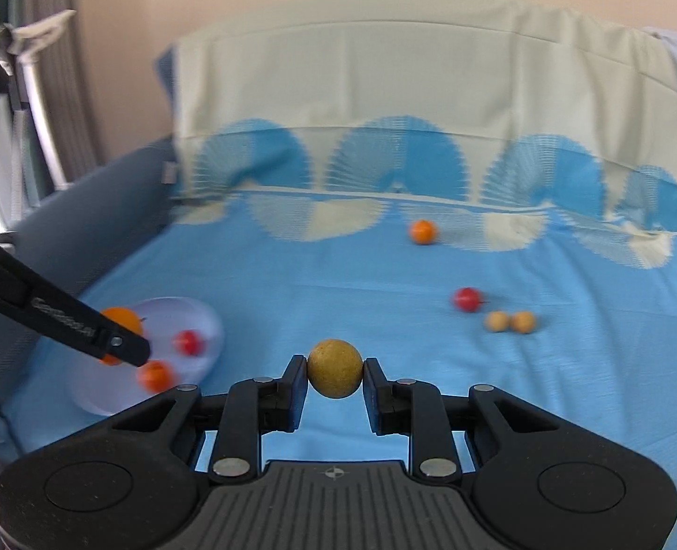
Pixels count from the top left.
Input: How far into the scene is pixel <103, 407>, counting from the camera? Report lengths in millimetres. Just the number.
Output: 303
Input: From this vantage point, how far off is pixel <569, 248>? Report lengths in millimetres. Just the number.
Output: 478
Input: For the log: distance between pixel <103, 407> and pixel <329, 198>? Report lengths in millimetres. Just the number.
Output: 515
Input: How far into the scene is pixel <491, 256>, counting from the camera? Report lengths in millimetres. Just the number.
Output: 488
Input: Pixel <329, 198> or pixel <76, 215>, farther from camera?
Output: pixel <329, 198>
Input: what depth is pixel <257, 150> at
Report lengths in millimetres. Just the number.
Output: 658
